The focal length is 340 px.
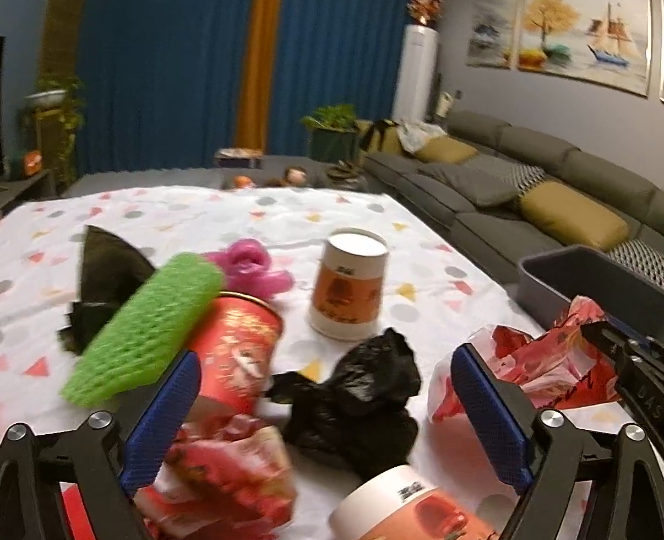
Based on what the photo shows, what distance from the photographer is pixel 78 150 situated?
240.7 cm

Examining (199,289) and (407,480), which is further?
(199,289)

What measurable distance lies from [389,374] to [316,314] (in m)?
0.14

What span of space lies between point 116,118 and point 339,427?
11.061 feet

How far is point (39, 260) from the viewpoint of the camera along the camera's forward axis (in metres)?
0.30

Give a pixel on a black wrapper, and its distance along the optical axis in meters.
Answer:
(104, 284), 0.218 meters

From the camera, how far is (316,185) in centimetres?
119.3

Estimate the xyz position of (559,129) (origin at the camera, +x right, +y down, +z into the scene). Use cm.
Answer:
(159.3, -96.4, 180.0)

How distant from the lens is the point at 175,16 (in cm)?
213.8

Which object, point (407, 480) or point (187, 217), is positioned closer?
point (407, 480)

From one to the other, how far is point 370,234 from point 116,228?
35.7cm

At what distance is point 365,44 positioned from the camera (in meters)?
2.81

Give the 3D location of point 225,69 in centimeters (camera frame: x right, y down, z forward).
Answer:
(-97.3, -183.6, 257.3)

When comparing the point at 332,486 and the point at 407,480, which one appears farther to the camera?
the point at 332,486

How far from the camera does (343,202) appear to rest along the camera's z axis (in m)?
0.60

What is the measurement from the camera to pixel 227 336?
0.19 m

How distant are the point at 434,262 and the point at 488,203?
57.32 inches

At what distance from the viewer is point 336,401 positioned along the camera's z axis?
0.17 meters
